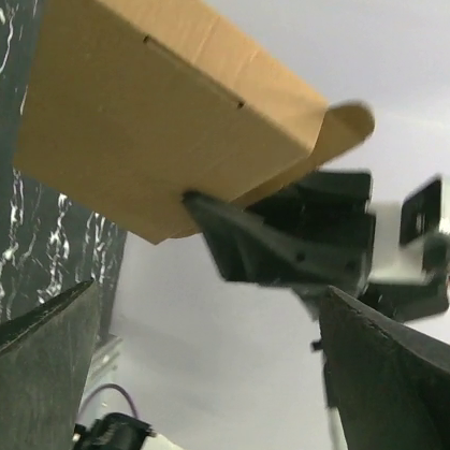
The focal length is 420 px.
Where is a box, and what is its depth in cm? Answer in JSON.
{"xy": [154, 103], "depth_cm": 19.8}
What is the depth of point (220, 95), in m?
0.182
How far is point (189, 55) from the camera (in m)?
0.172
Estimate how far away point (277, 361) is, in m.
0.764
